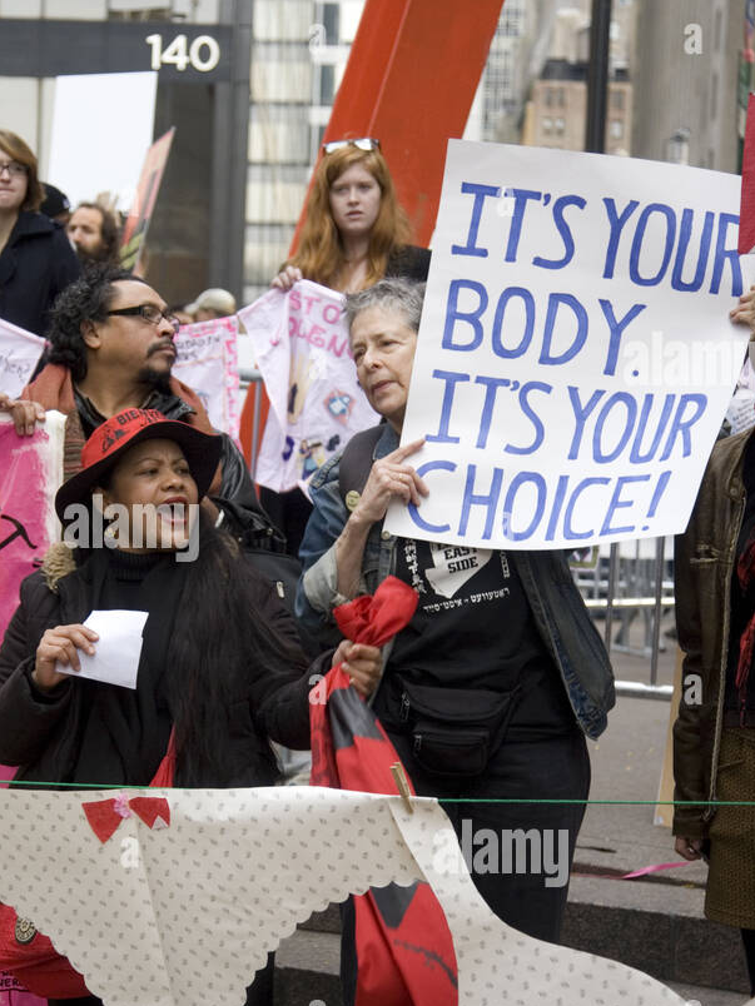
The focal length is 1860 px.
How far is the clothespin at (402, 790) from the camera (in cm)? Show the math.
Edge pixels: (393, 763), (413, 811)
True size ≈ 9.1 cm
Size in pixels = √((413 - 393)² + (811 - 763)²) = 52 px
Depth = focal length × true size / size in pixels = 1860 × 9.1 / 52 = 325.5 cm
